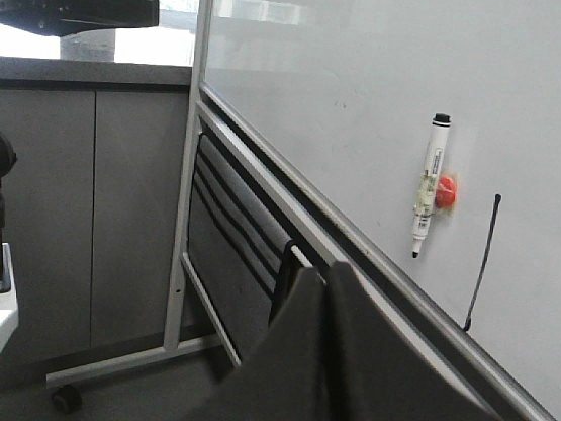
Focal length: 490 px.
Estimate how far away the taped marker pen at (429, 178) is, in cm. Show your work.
True span ≈ 14.1 cm
Edges: (414, 257), (442, 114)
Span in the image = √((442 - 414)² + (257 - 114)²) = 146 px
Distance = focal length × true span / span in the image = 490 × 14.1 / 146 = 47.3 cm
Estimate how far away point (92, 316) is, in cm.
116.9
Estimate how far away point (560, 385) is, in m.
0.36
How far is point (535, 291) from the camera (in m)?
0.38
